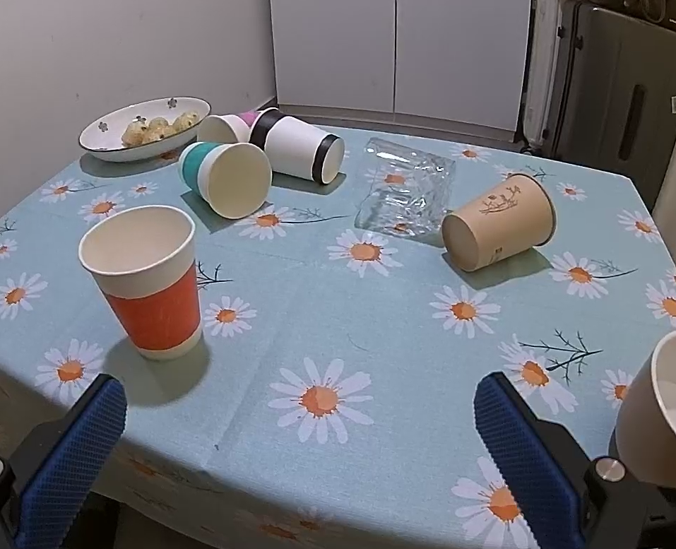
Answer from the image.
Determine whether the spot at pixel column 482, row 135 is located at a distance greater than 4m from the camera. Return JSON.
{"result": false}
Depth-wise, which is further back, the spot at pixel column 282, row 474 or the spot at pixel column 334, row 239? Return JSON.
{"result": "spot at pixel column 334, row 239"}
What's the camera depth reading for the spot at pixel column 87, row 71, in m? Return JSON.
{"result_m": 0.780}
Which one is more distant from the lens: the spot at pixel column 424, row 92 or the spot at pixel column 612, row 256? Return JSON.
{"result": "spot at pixel column 424, row 92"}
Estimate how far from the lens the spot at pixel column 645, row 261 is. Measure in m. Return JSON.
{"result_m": 0.370}
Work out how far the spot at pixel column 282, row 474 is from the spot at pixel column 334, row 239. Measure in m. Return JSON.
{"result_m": 0.225}
